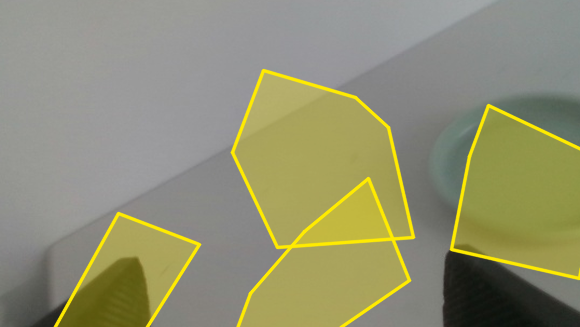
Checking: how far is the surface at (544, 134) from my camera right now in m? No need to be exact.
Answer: 0.50 meters
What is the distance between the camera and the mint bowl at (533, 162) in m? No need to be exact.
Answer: 0.48 meters
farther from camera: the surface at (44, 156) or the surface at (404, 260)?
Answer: The surface at (44, 156)
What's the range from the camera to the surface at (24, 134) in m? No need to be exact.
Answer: 0.57 meters
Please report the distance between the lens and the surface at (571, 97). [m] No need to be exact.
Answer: 0.51 meters
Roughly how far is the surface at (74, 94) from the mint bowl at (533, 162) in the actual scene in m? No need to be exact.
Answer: 0.50 meters
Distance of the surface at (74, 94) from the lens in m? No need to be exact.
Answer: 0.56 meters
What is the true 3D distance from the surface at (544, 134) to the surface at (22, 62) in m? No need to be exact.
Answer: 0.55 meters
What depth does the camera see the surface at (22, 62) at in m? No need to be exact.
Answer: 0.53 meters
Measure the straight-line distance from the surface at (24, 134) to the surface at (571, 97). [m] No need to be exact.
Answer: 0.60 meters
